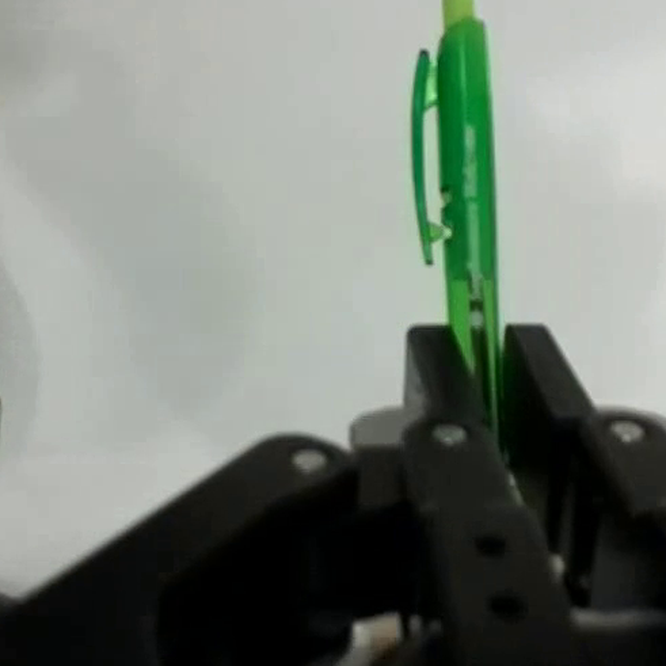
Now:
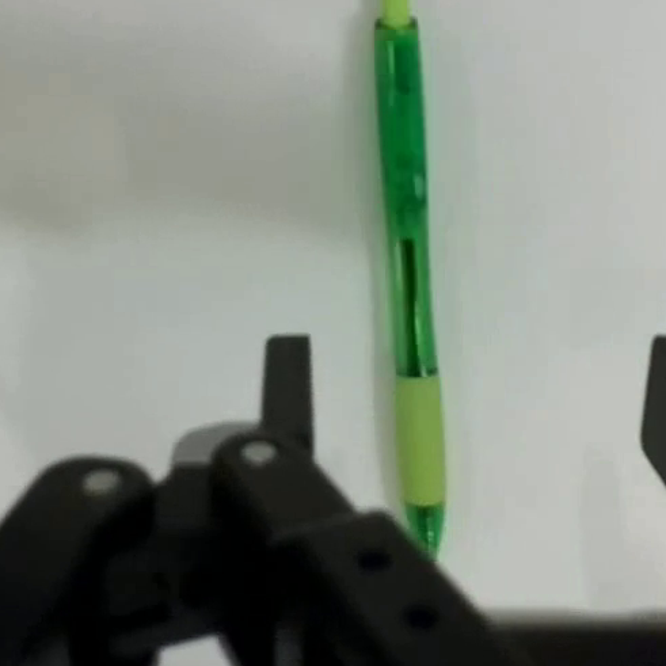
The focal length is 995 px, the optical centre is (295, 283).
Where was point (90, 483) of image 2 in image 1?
on the gripper
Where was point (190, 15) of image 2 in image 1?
out of view
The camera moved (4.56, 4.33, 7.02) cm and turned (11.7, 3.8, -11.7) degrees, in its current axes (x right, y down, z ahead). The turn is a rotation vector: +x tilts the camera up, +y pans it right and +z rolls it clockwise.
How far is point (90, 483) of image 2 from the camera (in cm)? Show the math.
In image 1: it moves with the camera, so can't triangulate
Depth by eye ≈ 11.4 cm
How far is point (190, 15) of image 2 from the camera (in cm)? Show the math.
In image 1: out of view, so can't triangulate
Depth by eye ≈ 21.8 cm
